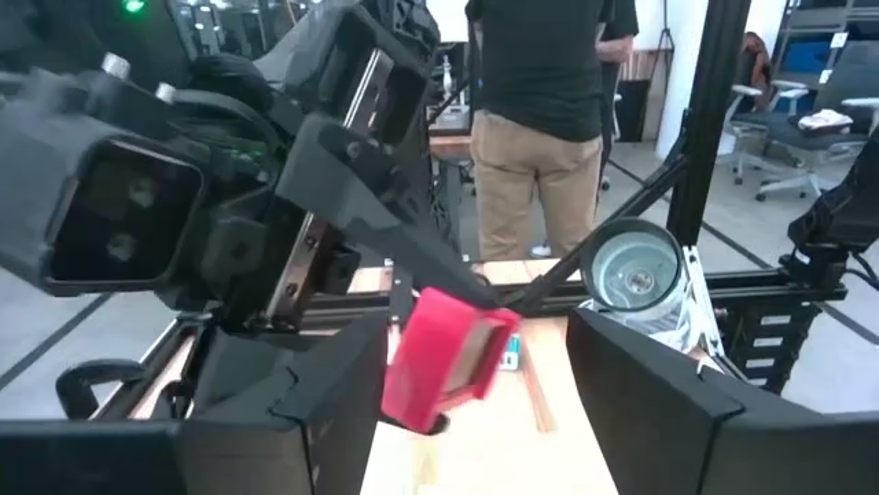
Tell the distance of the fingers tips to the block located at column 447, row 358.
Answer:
0.4 inches
